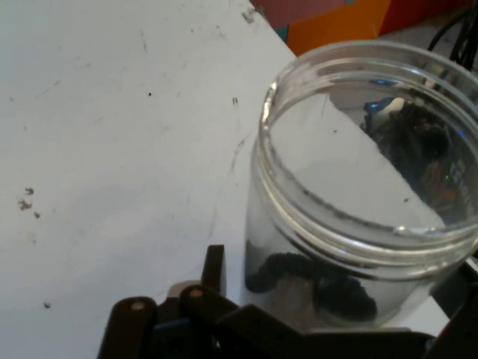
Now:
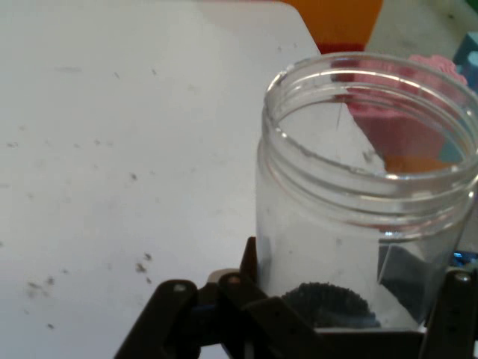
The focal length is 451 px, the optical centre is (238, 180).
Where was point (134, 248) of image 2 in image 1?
[12, 188]
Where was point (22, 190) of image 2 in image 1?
out of view
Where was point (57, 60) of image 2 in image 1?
out of view
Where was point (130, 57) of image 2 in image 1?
out of view
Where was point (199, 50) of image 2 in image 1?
out of view
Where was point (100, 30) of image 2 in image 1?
out of view
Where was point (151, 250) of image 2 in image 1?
[33, 184]
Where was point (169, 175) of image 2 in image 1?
[31, 97]
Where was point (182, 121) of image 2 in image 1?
[30, 33]
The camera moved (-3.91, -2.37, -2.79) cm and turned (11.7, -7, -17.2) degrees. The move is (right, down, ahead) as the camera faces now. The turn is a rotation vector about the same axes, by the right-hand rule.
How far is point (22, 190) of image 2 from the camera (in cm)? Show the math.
In image 1: out of view, so can't triangulate
Depth by eye: about 38.2 cm
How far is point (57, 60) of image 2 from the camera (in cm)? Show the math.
In image 1: out of view, so can't triangulate
Depth by eye: about 50.9 cm
